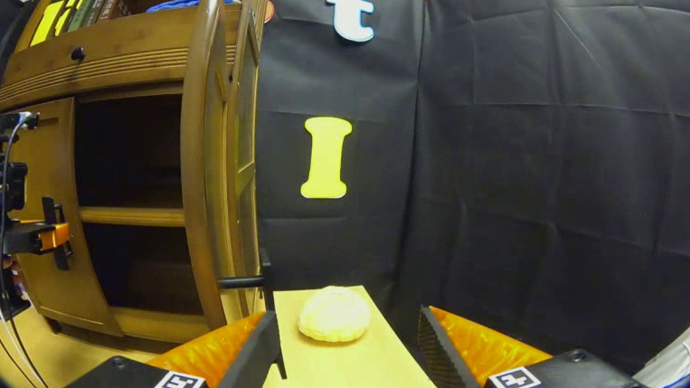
Query: Looking at this photo, what's the depth of the spot at pixel (430, 203) (centimeters)? A rough figure will do.
Result: The spot at pixel (430, 203) has a depth from the camera of 105 cm.
Query: For this image, determine the depth of the spot at pixel (127, 235). [centimeters] A rough figure will do.
Result: Judging by eye, the spot at pixel (127, 235) is 70 cm from the camera.
Query: How far are the spot at pixel (477, 155) and the spot at pixel (562, 61) from each other (centimeters)? A rough figure will do.
Result: The direct distance between the spot at pixel (477, 155) and the spot at pixel (562, 61) works out to 44 cm.
Query: For my depth test, please say which of the spot at pixel (562, 61) and the spot at pixel (477, 155) is the farther object.
Result: In this photo, of the spot at pixel (562, 61) and the spot at pixel (477, 155), the more distant one is the spot at pixel (477, 155).
Query: what is distance between the spot at pixel (127, 235) and the spot at pixel (307, 89)
[centimeters] A rough figure will do.
Result: The Euclidean distance from the spot at pixel (127, 235) to the spot at pixel (307, 89) measures 81 cm.
Query: Camera-to-spot at pixel (385, 150) range (centimeters)? A rough figure will do.
Result: The spot at pixel (385, 150) is at a depth of 108 cm.
Query: Estimate how far from the lens the spot at pixel (307, 89) is. [centimeters] A rough figure will do.
Result: The spot at pixel (307, 89) lies at roughly 94 cm from the camera.
